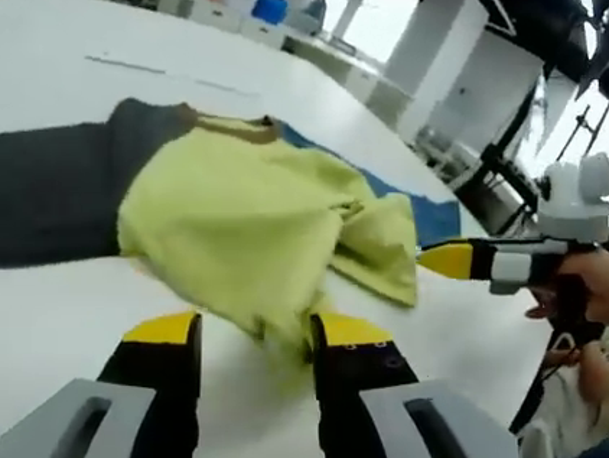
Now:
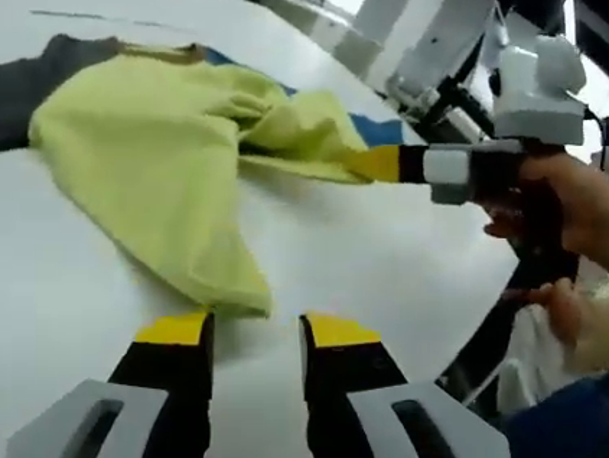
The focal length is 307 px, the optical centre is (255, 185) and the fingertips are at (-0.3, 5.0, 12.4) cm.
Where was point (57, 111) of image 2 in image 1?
[147, 205]
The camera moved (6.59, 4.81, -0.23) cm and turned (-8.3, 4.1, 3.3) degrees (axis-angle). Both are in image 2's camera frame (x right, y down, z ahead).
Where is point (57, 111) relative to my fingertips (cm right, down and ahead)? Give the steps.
Same point in image 1: (147, 205)
Lens distortion: too large to triangulate
Estimated depth ≈ 18.6 cm
Right of the camera ≈ -14.5 cm
Down from the camera ≈ -5.4 cm
From the fingertips = (right, down, depth) - fingertips = (-14.5, -5.4, 18.6) - (-0.3, 5.0, 12.4) = (-14.2, -10.4, 6.2) cm
Would the fingertips close on that exact spot? no
